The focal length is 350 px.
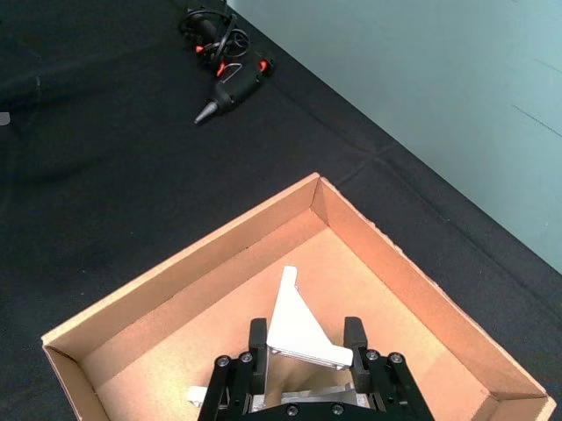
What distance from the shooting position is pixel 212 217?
277 mm

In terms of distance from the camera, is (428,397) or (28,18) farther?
(28,18)

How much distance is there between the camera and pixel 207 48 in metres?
0.343

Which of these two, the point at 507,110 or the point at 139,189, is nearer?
the point at 139,189

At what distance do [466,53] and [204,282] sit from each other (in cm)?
52.0

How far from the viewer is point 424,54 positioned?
57.0 cm

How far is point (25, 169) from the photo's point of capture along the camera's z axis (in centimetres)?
27.7

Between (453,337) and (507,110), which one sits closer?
(453,337)

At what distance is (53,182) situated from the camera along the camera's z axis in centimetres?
27.4

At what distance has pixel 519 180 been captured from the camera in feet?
1.804

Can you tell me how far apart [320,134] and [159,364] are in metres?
0.244

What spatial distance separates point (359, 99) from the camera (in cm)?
72.9

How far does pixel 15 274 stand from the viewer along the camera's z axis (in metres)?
0.231

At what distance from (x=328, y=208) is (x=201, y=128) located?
14.8cm

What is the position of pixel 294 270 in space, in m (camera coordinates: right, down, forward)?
(0.007, 0.027, 0.159)

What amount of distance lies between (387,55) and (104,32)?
0.467 m

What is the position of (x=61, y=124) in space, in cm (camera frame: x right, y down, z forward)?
(-19.7, -7.7, 30.8)

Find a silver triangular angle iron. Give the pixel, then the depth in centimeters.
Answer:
(299,327), 14.7 centimeters
